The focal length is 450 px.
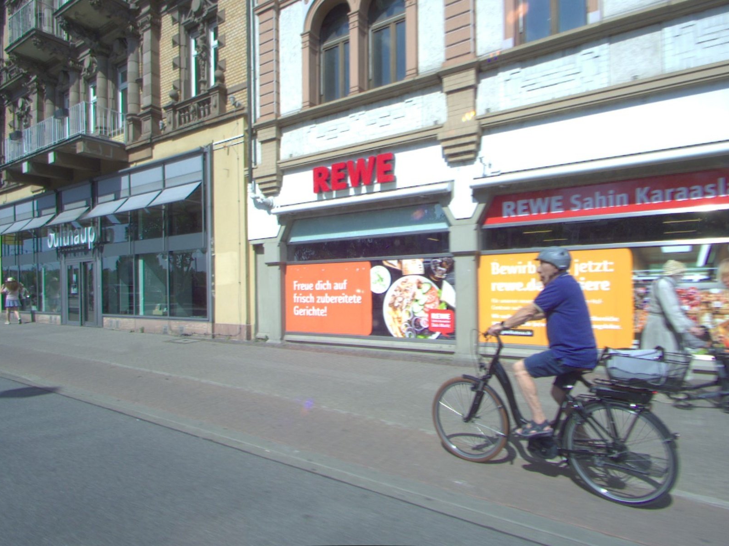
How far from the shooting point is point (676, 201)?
656 centimetres

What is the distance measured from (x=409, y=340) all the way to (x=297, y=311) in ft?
9.79

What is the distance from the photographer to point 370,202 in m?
8.96

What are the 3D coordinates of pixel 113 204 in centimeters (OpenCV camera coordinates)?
(-775, -204, 1375)

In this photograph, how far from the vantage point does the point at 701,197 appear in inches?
252

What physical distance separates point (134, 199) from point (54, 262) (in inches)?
282

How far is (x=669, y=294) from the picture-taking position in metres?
5.27

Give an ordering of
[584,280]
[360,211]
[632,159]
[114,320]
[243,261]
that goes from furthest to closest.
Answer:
[114,320] > [243,261] > [360,211] > [632,159] > [584,280]

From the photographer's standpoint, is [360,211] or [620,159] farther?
[360,211]

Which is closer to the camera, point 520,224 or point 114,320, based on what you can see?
point 520,224

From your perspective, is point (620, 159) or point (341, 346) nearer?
point (620, 159)

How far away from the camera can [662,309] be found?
211 inches

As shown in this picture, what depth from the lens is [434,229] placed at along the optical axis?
8595 mm

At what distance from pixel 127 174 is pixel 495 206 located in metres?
11.2

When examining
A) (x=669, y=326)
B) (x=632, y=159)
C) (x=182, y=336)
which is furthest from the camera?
(x=182, y=336)

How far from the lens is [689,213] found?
6463 mm

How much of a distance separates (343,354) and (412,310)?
1.62m

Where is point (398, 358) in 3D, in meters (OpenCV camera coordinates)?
(0.64, 1.57, 8.48)

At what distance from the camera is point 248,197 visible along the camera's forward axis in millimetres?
11005

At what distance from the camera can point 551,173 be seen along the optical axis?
7.05 metres

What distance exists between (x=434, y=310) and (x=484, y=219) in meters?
1.87

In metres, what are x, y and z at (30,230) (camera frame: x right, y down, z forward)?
(-13.91, -1.70, 18.49)

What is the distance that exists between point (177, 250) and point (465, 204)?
892 cm
